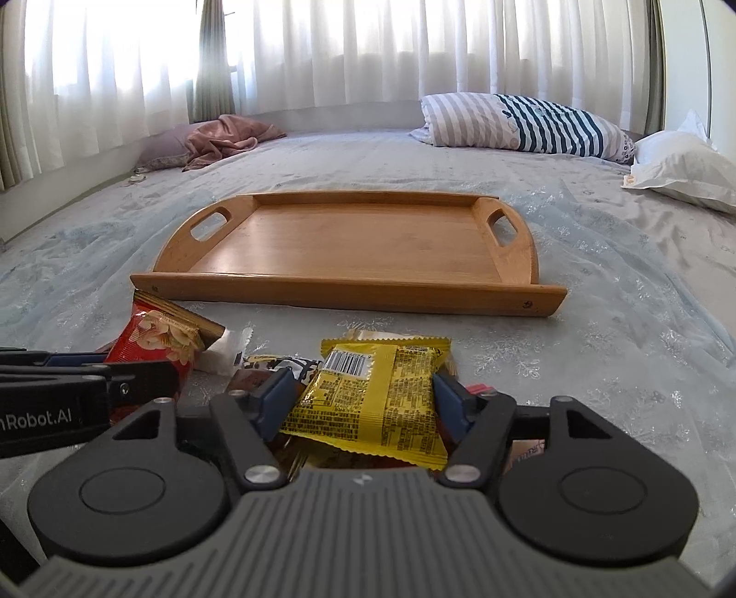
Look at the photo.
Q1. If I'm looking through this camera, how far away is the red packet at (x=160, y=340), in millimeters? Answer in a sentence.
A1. Looking through the camera, the red packet at (x=160, y=340) is about 157 millimeters away.

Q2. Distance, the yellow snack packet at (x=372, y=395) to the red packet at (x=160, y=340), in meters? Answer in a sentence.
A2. The estimated distance from the red packet at (x=160, y=340) to the yellow snack packet at (x=372, y=395) is 0.114 meters.

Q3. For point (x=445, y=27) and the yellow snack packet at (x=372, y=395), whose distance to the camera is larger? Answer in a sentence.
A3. Of point (x=445, y=27) and the yellow snack packet at (x=372, y=395), the one farther from the camera is point (x=445, y=27).

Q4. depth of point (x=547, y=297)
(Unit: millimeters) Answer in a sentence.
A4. From where the picture was taken, point (x=547, y=297) is about 230 millimeters away.

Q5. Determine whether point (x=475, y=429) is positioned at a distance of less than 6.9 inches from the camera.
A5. Yes.

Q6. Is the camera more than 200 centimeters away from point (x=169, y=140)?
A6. No.

